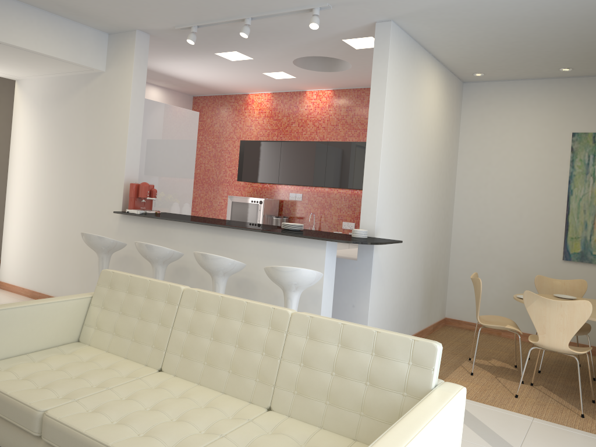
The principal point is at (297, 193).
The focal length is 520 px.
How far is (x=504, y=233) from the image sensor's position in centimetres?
641

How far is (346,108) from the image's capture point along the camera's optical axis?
25.2 ft

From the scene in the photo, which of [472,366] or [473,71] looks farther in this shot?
[473,71]

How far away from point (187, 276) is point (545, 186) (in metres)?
4.31

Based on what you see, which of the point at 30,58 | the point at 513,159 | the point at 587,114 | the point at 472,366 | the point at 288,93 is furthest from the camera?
the point at 288,93

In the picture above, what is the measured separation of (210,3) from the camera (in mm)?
4643

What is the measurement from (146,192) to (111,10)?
6.01 feet

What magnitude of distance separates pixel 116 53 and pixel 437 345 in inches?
193

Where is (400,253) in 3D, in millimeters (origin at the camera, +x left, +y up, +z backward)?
(-1045, -614, -5241)

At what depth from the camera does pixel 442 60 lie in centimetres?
586

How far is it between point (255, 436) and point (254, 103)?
6.84m

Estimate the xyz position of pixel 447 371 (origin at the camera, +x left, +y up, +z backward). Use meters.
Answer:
(-1.40, -1.68, -4.85)

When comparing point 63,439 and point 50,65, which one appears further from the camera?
point 50,65

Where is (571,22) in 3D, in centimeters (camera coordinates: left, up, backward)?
(-234, 146, -440)

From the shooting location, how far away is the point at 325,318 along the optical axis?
8.57 feet

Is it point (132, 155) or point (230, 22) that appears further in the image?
point (132, 155)

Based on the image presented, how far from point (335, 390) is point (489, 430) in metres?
1.80

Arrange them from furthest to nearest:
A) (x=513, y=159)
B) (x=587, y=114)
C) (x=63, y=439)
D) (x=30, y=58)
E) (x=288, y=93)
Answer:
1. (x=288, y=93)
2. (x=513, y=159)
3. (x=587, y=114)
4. (x=30, y=58)
5. (x=63, y=439)

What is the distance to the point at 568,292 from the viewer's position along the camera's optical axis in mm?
5395

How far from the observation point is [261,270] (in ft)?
14.9

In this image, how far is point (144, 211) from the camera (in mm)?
5373

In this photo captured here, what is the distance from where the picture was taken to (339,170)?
731 centimetres

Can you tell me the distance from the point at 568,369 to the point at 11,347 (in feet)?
16.5
